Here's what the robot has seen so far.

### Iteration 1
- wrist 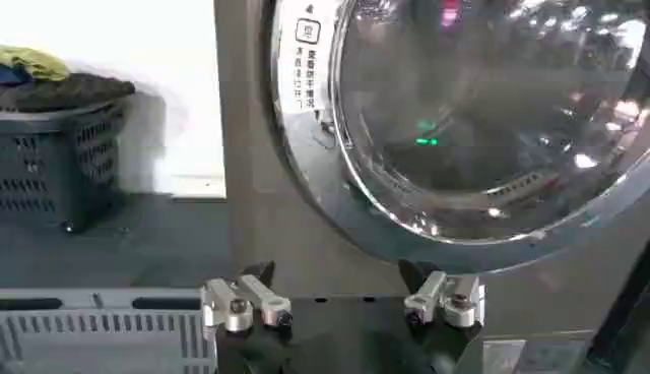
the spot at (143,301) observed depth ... 47.9 centimetres
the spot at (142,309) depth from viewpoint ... 48.1 centimetres

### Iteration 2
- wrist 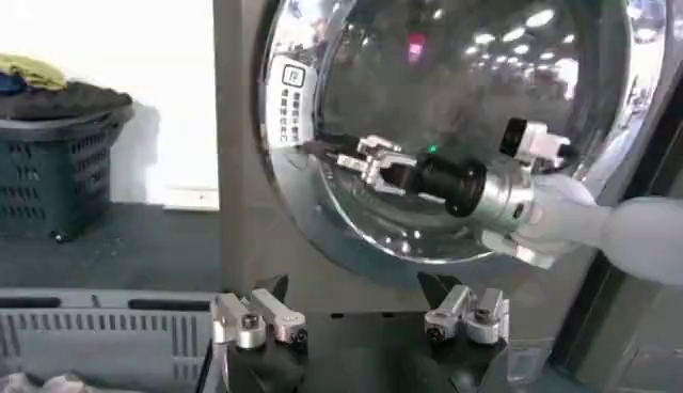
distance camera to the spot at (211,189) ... 82.7 centimetres
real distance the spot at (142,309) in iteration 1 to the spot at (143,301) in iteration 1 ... 1.2 centimetres

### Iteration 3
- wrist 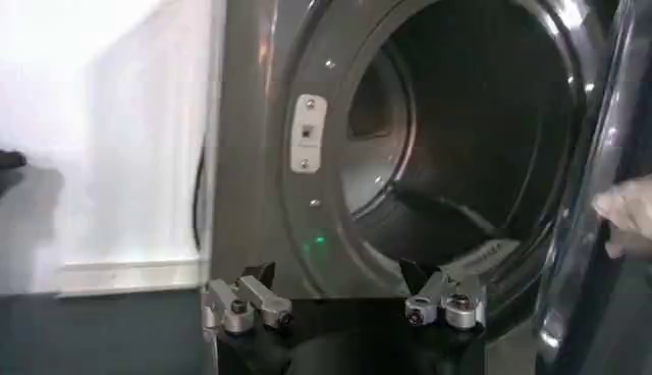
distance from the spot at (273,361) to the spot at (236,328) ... 2.0 centimetres

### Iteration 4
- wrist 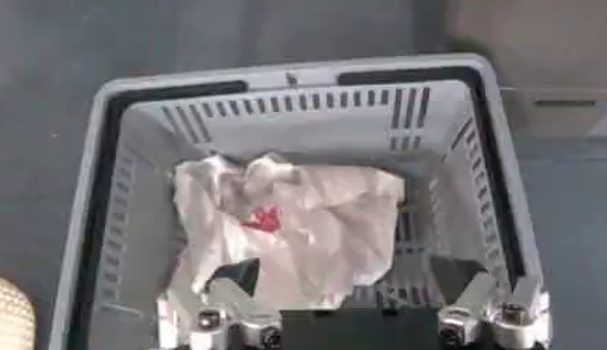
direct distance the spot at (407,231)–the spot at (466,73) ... 15.8 centimetres
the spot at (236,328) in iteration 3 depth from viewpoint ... 12.4 centimetres
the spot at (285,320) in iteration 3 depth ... 13.1 centimetres
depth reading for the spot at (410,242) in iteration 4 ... 42.9 centimetres
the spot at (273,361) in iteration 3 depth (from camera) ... 11.2 centimetres
